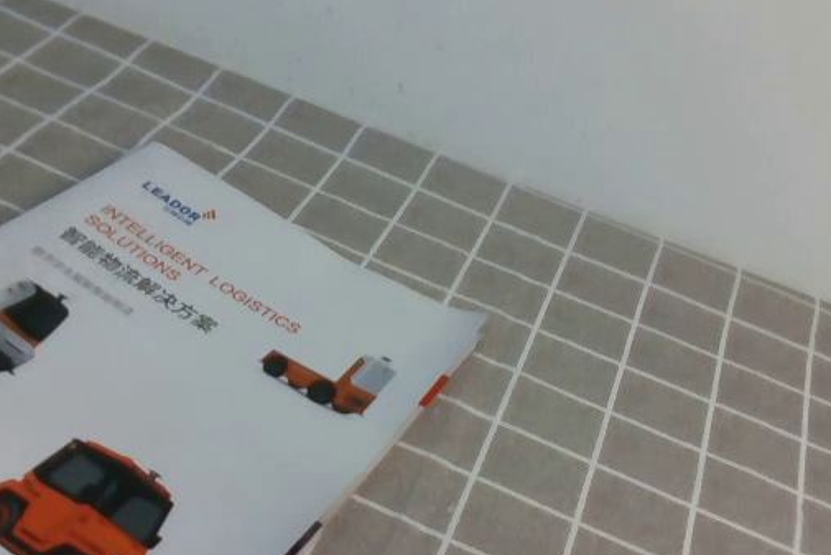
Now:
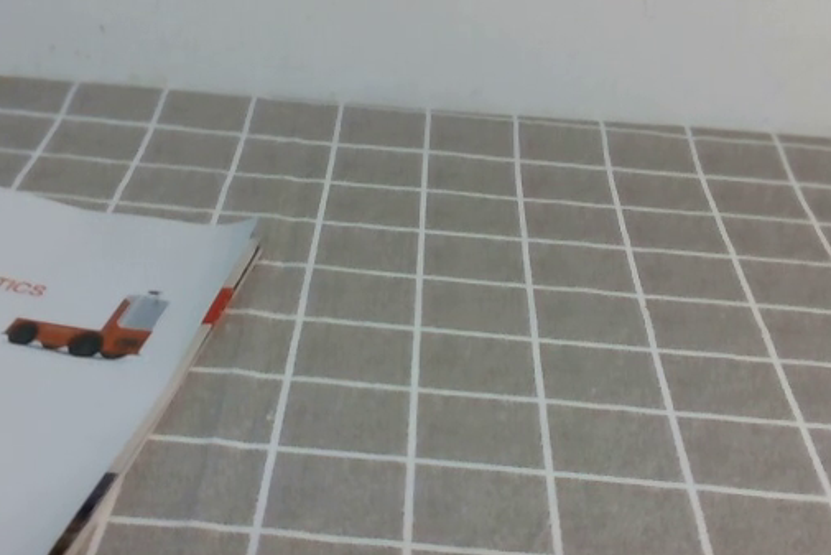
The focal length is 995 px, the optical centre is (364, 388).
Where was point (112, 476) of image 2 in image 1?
[319, 525]
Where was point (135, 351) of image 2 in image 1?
[360, 411]
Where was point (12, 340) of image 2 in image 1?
[265, 369]
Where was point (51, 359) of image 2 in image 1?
[293, 398]
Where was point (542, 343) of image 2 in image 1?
[698, 513]
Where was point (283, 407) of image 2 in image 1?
[464, 503]
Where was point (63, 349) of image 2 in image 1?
[303, 391]
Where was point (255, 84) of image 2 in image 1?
[514, 172]
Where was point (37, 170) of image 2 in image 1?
[312, 206]
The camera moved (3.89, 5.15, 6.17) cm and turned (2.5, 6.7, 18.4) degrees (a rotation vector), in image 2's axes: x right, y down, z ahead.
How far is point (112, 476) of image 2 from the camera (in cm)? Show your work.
Match in image 1: (319, 525)
Lens distortion: small
Corrected for the turn = (319, 525) rotated by (-2.5, -6.7, -18.4) degrees = (256, 596)
Parallax in x = 256 - 112 = 144 px
Pixels from centre = 256 - 364 = -108 px
Depth = (focal length * move right - pixels from centre * move ahead) / parallax = (995 * 3.89 - (-108) * 6.17) / 144 = (3870.55 - (-666.36)) / 144 = 4536.91 / 144 = 31.5 cm
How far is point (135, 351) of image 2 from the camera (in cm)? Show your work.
Match in image 1: (360, 411)
Lens distortion: small
Corrected for the turn = (360, 411) rotated by (-2.5, -6.7, -18.4) degrees = (259, 473)
Parallax in x = 259 - 135 = 124 px
Pixels from centre = 259 - 364 = -105 px
Depth = (focal length * move right - pixels from centre * move ahead) / parallax = (995 * 3.89 - (-105) * 6.17) / 124 = (3870.55 - (-647.85)) / 124 = 4518.4 / 124 = 36.4 cm
